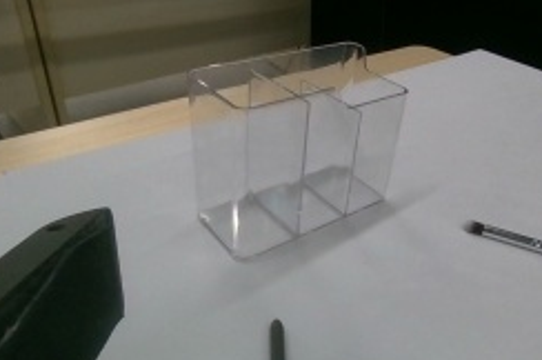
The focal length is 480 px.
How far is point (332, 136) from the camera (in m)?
0.281
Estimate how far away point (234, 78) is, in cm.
28.6
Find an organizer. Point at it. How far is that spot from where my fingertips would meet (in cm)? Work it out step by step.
Where the fingertips would meet: pixel (339, 225), depth ≈ 11.4 cm
Organizer: pixel (296, 114), depth ≈ 25.5 cm
Forward = object depth - fingertip depth = 25.5 - 11.4 = 14.1 cm
Right of the fingertips ≈ -1.1 cm
Down from the fingertips ≈ -4.9 cm
Straight-line distance = √(forward² + right² + down²) = √(14.1² + (-1.1)² + (-4.9)²) = 15.0 cm
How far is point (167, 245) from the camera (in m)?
0.298
